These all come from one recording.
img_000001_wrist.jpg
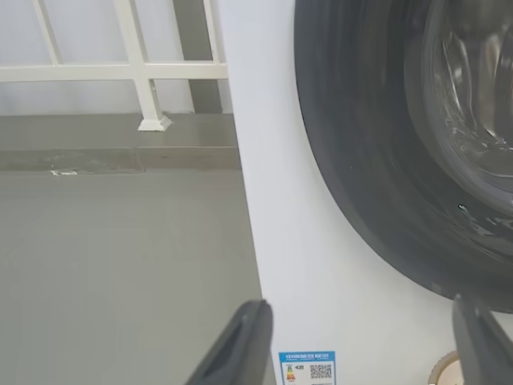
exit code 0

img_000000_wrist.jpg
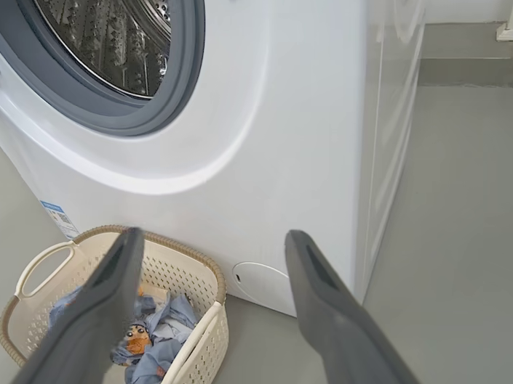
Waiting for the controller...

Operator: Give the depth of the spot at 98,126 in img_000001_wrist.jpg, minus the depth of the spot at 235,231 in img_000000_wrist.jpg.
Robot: 75.5 centimetres
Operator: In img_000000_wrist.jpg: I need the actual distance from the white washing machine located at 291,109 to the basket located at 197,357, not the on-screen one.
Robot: 25.8 centimetres
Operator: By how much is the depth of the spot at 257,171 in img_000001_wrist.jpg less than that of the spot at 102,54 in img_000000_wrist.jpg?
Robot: 8.7 centimetres
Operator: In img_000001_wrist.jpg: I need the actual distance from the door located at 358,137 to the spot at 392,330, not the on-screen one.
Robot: 24.4 centimetres
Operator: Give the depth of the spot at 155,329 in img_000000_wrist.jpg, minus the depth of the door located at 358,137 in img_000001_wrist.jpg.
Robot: 10.5 centimetres
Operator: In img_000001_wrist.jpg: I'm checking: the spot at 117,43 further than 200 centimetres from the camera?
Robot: nope
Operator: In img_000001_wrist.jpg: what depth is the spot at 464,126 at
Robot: 40.0 centimetres
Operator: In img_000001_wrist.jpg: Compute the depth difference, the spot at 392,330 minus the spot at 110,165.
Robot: -65.7 centimetres
